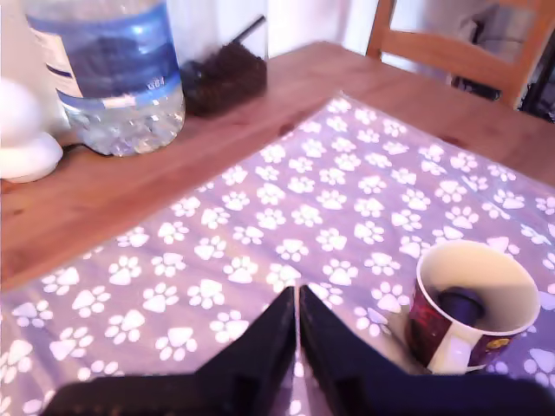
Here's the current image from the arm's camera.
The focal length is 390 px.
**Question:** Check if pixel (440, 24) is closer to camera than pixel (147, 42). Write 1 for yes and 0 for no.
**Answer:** 0

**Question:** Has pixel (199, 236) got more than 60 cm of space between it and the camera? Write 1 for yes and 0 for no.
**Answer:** 0

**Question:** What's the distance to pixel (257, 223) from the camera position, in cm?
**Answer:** It's 42.8 cm away.

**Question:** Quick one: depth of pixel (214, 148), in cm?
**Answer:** About 54.1 cm from the camera.

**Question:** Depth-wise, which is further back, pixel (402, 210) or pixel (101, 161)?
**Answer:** Pixel (101, 161), it's more distant.

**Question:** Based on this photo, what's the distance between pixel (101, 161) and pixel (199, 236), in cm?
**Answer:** roughly 20.3 cm

